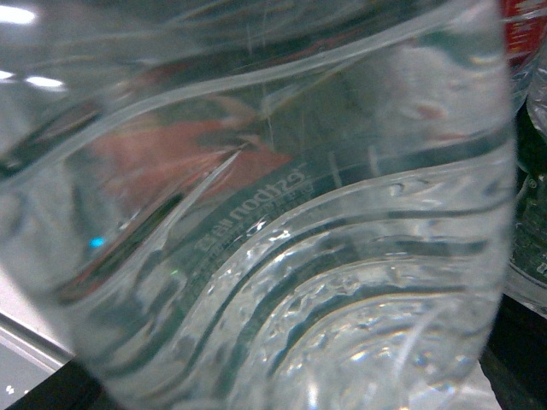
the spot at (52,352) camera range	9.5 inches.
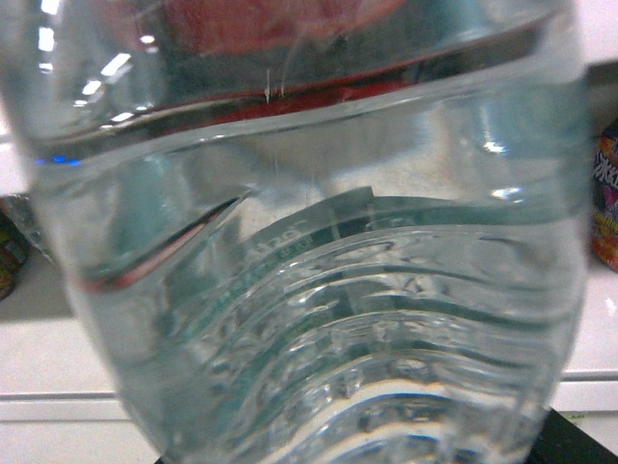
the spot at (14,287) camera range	24.1 inches.
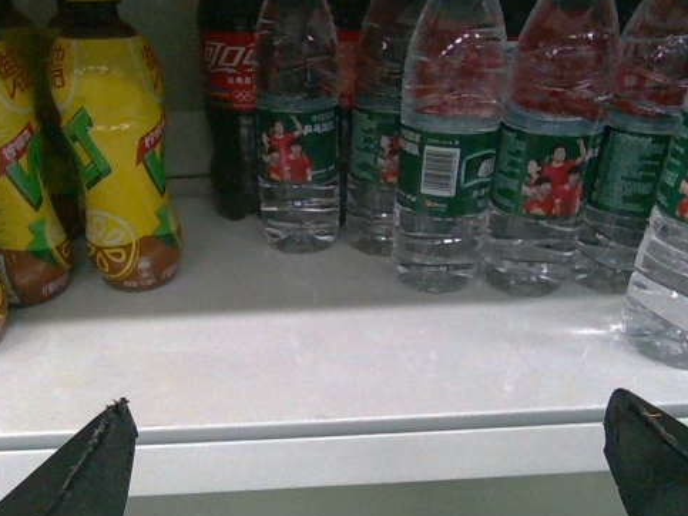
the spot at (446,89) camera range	14.0 inches.
